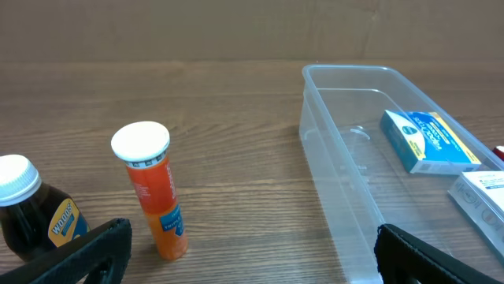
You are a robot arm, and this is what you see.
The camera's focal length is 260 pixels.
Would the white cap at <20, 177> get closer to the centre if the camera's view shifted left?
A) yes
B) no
A) yes

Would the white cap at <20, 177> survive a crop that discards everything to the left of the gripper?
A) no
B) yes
A) no

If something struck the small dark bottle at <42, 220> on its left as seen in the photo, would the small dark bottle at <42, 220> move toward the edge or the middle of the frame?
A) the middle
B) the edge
A) the middle

